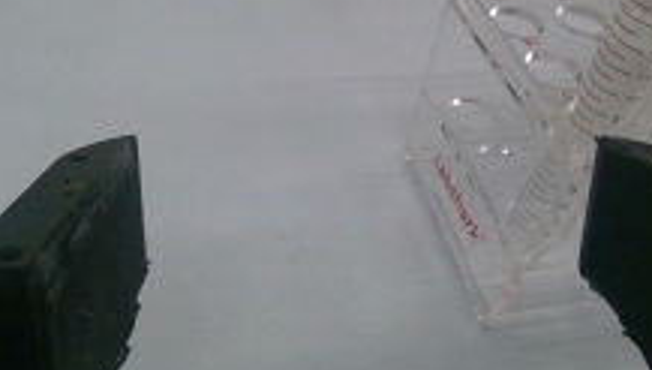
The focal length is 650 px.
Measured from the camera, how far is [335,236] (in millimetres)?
223

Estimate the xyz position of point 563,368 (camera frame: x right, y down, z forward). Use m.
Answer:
(0.071, 0.055, 0.202)

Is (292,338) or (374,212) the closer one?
(292,338)

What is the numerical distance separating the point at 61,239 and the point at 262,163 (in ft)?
0.567

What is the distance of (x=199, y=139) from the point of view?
0.246 m

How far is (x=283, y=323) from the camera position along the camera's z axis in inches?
7.80

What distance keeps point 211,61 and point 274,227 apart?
9.3 centimetres

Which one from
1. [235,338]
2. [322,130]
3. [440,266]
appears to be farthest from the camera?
[322,130]

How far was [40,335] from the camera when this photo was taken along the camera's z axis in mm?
66

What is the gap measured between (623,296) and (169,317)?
0.135 m

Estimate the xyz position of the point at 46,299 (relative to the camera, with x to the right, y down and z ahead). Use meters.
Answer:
(-0.029, 0.012, 0.066)

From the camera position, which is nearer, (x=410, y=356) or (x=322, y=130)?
(x=410, y=356)

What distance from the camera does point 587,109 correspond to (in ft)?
0.543

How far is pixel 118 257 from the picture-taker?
0.276ft

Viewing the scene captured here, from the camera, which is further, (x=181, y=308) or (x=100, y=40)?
(x=100, y=40)

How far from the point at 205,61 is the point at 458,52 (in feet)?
0.365

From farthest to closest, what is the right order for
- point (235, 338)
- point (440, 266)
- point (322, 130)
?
point (322, 130), point (440, 266), point (235, 338)

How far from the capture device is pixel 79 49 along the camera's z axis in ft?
0.891

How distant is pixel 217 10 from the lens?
0.999ft

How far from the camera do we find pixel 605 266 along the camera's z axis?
0.326 feet

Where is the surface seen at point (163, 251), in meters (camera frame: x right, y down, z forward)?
(-0.053, 0.021, 0.210)

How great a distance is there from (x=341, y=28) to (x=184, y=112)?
9.4 centimetres

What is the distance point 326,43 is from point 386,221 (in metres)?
0.105
